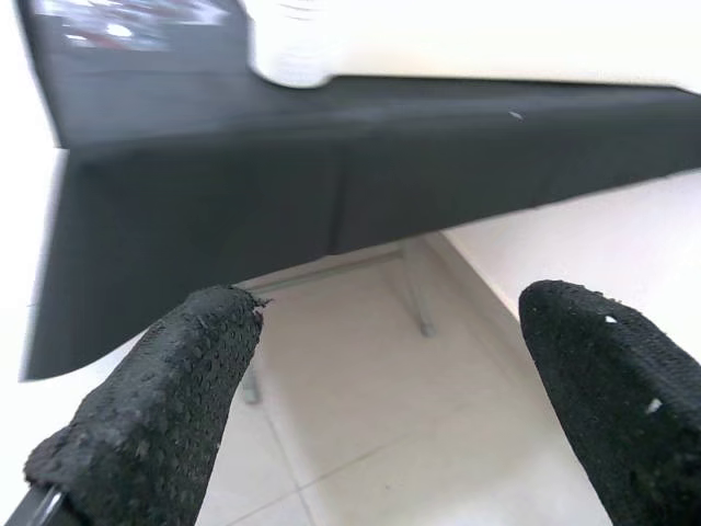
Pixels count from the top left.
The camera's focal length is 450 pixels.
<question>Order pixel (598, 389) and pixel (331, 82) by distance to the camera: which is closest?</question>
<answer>pixel (598, 389)</answer>
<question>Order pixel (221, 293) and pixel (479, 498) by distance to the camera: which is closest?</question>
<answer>pixel (221, 293)</answer>
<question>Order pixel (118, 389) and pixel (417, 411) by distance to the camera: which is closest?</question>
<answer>pixel (118, 389)</answer>
